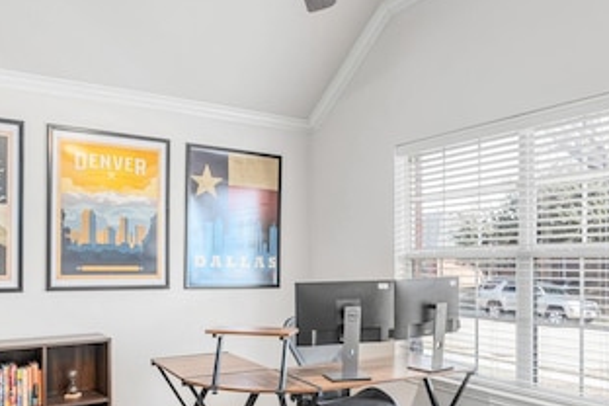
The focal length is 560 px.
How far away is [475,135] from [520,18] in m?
0.64

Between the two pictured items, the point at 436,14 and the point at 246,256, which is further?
the point at 246,256

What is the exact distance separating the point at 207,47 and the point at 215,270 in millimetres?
1562

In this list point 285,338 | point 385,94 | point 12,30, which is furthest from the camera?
point 385,94

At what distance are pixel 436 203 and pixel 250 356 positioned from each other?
72.3 inches

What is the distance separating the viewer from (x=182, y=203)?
159 inches

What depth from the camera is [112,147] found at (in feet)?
12.5

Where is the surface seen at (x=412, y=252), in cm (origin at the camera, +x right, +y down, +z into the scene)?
(72, 35, 373)

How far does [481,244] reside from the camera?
3.31 m

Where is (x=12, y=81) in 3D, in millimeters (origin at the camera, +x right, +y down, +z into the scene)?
(-1801, -735, 3504)

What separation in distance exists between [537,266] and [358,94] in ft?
6.13

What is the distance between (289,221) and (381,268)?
3.27 ft

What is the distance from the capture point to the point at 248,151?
173 inches

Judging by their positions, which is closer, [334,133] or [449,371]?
[449,371]

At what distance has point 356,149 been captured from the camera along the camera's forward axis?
4229 millimetres

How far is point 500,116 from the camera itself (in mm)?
3166

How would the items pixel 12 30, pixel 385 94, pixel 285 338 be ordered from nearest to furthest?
pixel 285 338 → pixel 12 30 → pixel 385 94

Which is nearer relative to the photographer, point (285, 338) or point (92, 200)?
point (285, 338)

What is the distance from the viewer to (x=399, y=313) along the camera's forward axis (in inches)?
121

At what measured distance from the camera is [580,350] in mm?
2741

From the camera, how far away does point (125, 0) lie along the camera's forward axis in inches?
133

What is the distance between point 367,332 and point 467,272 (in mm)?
809

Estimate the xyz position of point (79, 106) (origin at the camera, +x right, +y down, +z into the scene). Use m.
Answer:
(-1.48, -0.62, 3.72)
